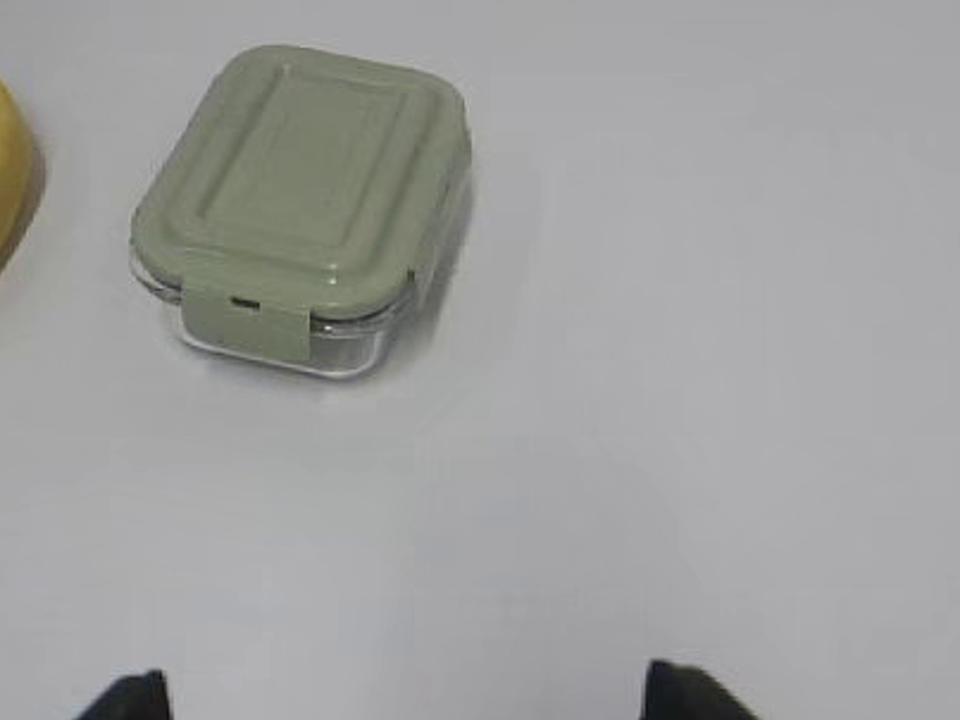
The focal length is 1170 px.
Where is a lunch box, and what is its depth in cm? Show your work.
Position in the image: (301, 203)
Edge pixels: (157, 181), (453, 240)
Size in the image = √((453 − 157)² + (240 − 181)²) = 302 px
Physical size ≈ 11.1 cm
Distance = focal length × physical size ÷ size in the image = 1170 × 11.1 ÷ 302 = 43.0 cm
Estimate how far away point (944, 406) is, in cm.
45.6
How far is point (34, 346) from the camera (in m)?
0.455
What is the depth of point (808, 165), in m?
0.537
